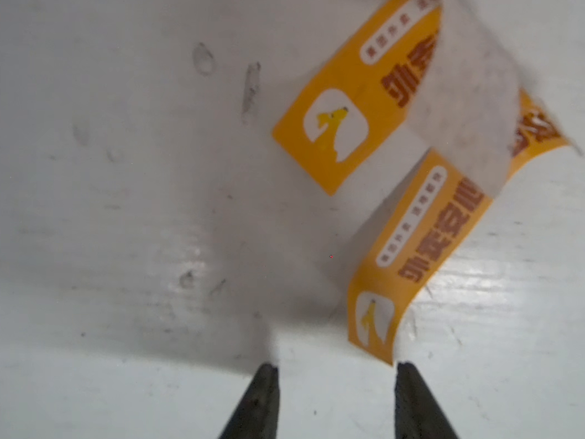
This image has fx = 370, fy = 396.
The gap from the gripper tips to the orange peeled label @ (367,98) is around 6.7 centimeters.
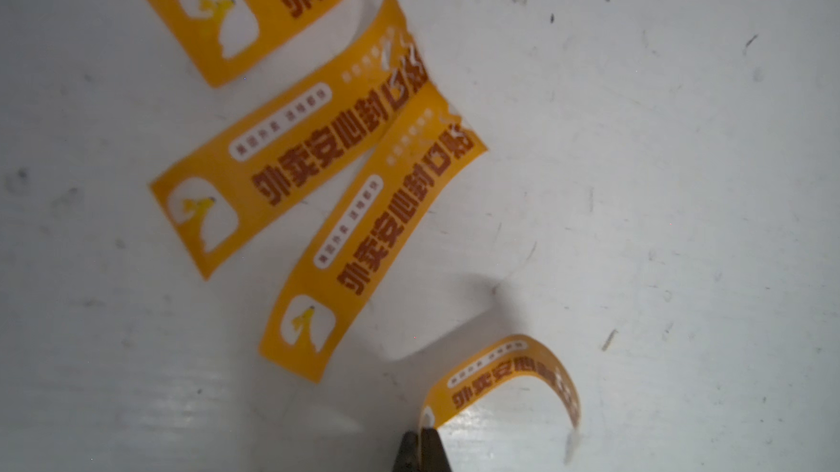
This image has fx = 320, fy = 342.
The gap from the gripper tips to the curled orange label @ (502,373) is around 3.3 centimeters.
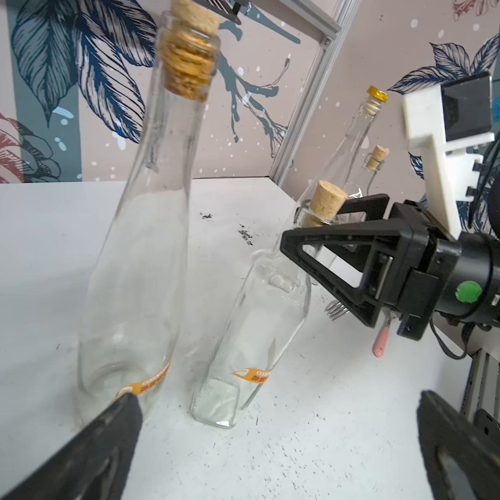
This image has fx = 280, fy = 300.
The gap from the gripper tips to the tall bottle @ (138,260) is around 11.7 centimeters.
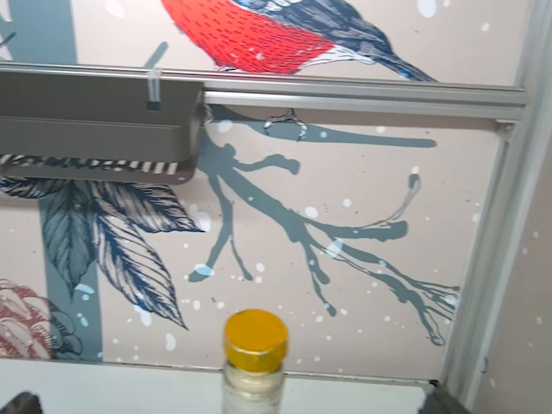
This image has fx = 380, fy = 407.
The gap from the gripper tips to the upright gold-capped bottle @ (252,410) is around 8.9 centimeters.
